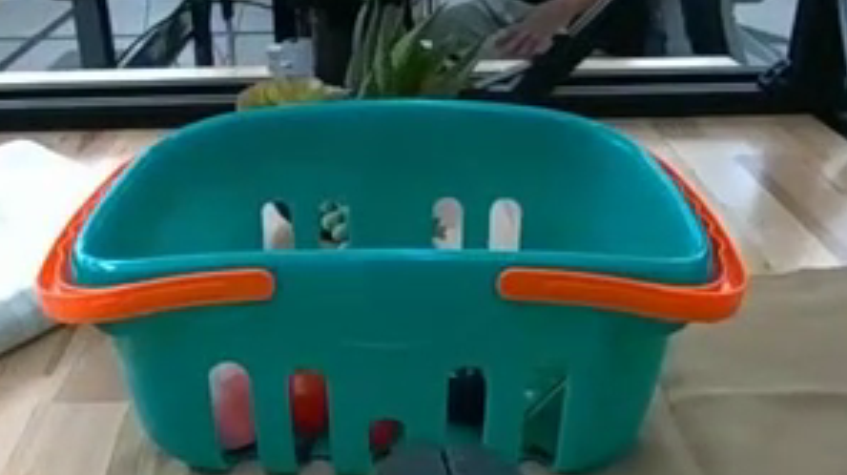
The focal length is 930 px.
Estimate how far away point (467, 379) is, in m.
0.32
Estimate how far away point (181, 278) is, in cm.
27.5
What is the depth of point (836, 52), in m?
0.69
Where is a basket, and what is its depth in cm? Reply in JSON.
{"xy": [550, 316], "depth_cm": 28.3}
